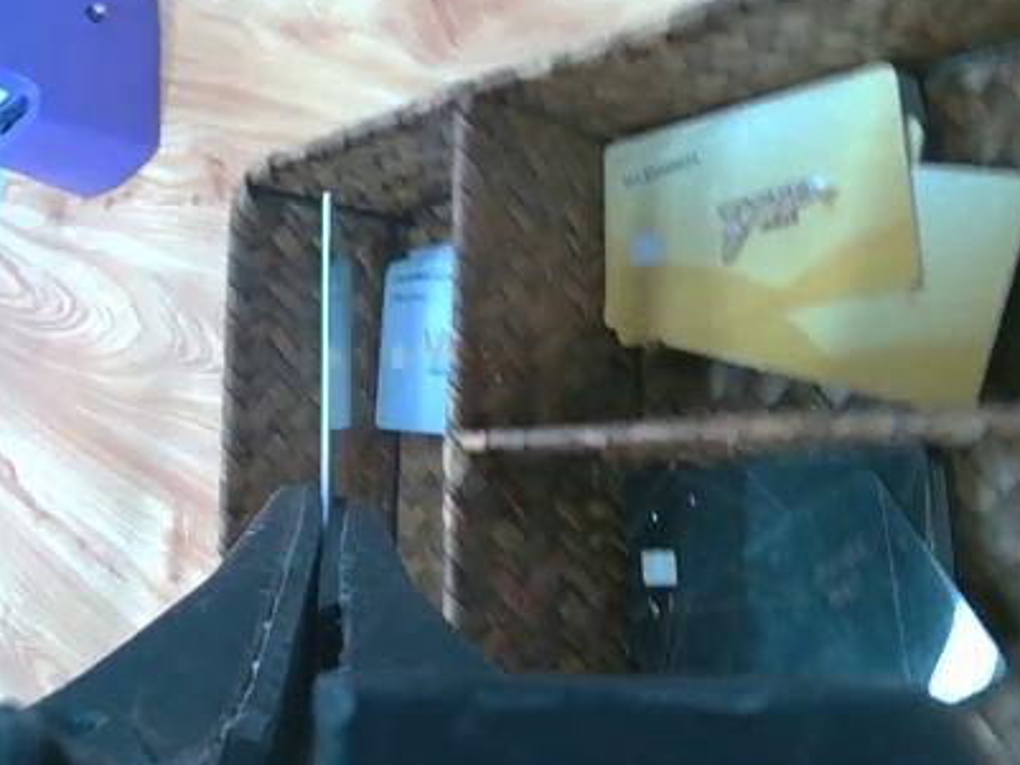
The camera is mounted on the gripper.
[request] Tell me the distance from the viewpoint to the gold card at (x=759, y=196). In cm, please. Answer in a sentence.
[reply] The gold card at (x=759, y=196) lies at roughly 28.2 cm from the camera.
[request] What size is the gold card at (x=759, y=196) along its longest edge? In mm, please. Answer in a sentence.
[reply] From one end to the other, the gold card at (x=759, y=196) is roughly 85 mm.
